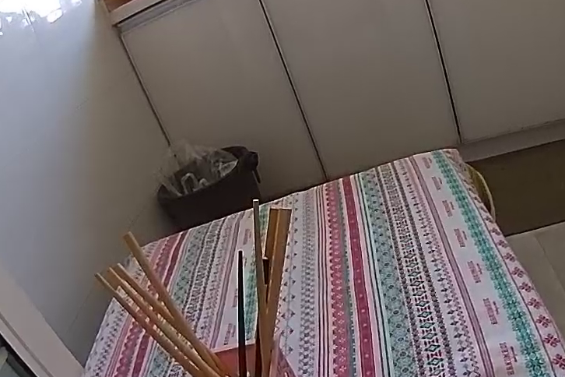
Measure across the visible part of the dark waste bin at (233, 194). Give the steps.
Physical size ≈ 25.9 cm
Edges: (170, 217), (257, 164)
Apparent size = √((257 − 170)² + (217 − 164)²) = 102 px
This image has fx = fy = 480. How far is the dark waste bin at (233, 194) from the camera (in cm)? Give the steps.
Depth = focal length × physical size / apparent size = 480 × 25.9 / 102 = 121.9 cm
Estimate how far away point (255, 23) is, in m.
1.112
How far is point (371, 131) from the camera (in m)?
1.297
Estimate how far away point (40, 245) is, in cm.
72.2
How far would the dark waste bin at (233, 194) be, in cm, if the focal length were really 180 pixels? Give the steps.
Depth = focal length × physical size / apparent size = 180 × 25.9 / 102 = 45.7 cm
